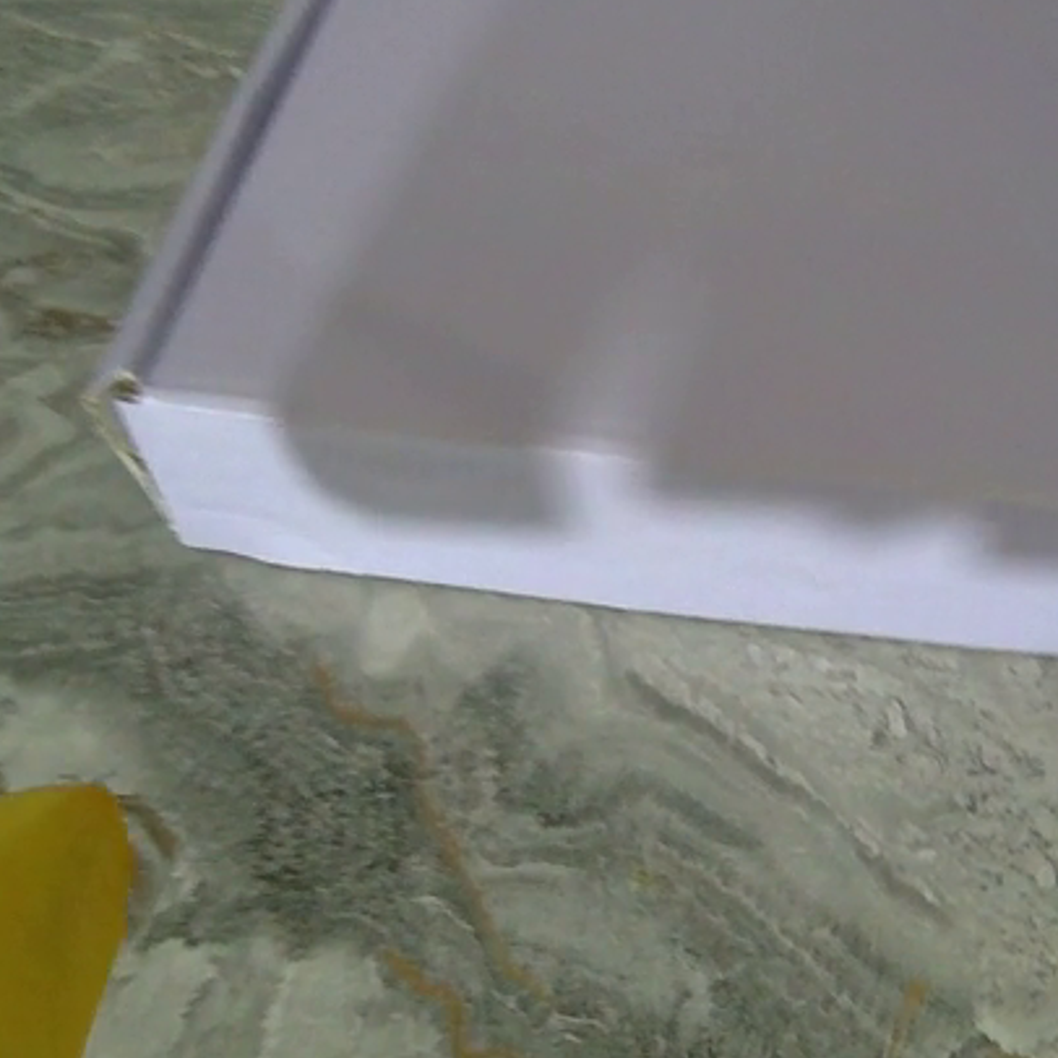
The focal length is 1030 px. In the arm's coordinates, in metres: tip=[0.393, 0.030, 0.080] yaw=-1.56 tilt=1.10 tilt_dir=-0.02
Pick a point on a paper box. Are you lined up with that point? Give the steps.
Paper box: pixel (790, 225)
Spot straight below the gripper: (610, 980)
Offset right in the image ≈ 0.027 m
Offset up in the image ≈ 0.107 m
Image right, in the arm's axes = (cos(yaw), sin(yaw)) = (cos(-1.56), sin(-1.56)) = (0.011, -1.000)
Image up, in the arm's axes = (-sin(yaw), cos(yaw)) = (1.000, 0.011)
Move = offset right × image right + offset up × image up = 0.027 × (0.011, -1.000) + 0.107 × (1.000, 0.011) = (0.107, -0.026) m
Goal = tip + move = (0.393, 0.030) + (0.107, -0.026) = (0.500, 0.004) m
Distance to move = √(0.107² + (-0.026)²) = 0.110 m
Lined up (within 0.02 m)? 0.110 ≥ 0.02, so no
